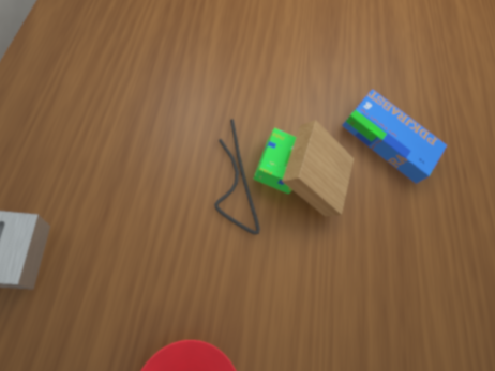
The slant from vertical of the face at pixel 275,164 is 90 deg.
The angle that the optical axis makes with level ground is 64 deg.
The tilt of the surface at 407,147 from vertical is 90 deg.
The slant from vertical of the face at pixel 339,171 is 61 deg.
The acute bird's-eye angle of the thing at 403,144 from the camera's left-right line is 38 deg.
